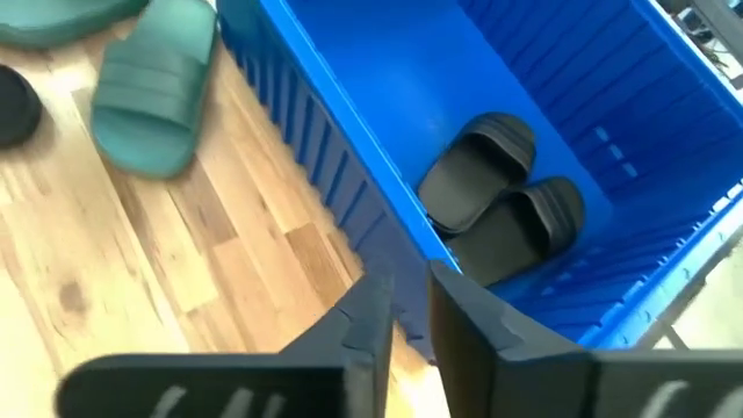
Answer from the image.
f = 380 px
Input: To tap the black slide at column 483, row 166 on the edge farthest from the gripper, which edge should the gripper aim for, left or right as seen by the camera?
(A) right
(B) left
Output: (A)
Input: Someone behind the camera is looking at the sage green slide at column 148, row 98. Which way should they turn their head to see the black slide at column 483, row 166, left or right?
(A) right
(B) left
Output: (A)
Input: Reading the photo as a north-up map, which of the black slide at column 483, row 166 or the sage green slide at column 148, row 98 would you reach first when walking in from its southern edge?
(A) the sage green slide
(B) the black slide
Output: (B)
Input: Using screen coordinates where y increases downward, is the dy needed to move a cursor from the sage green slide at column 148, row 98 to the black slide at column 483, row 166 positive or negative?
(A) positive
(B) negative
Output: (A)
